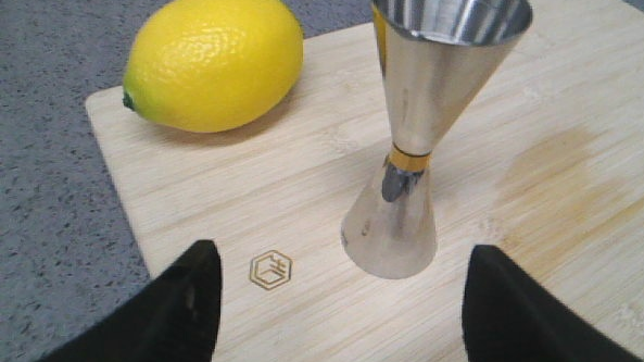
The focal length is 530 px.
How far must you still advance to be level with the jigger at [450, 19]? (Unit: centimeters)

7.2

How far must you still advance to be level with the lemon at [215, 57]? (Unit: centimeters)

12.7

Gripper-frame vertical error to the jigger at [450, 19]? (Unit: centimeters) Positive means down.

-4.5

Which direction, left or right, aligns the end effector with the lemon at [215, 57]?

left

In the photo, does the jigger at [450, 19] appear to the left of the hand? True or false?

False.

